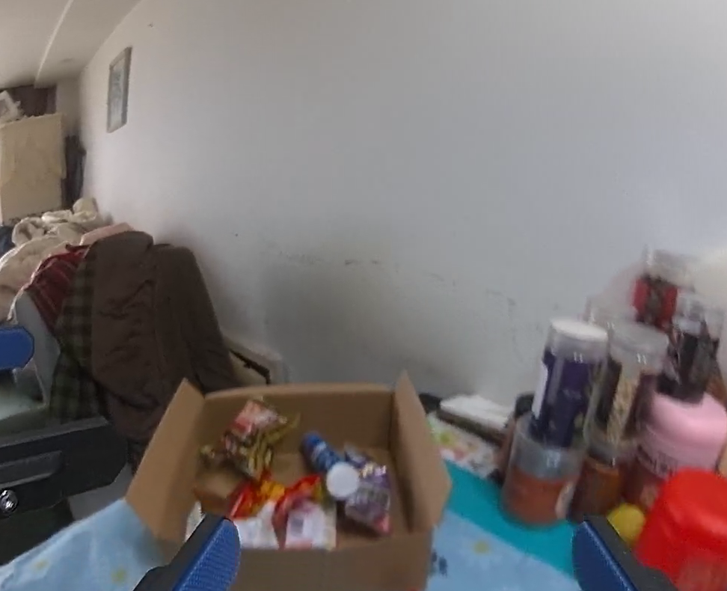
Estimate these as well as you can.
[INFO] the surface at (476, 545) or the surface at (180, 177) in front: The surface at (476, 545).
[INFO] camera depth of the surface at (668, 212): 462 mm.
[INFO] the surface at (591, 260) depth from viewpoint: 546 mm.
[INFO] camera depth of the surface at (535, 130): 575 mm.
[INFO] dist the surface at (180, 177) to the surface at (668, 212): 1344 mm.
[INFO] measured depth of the surface at (271, 115): 988 mm.
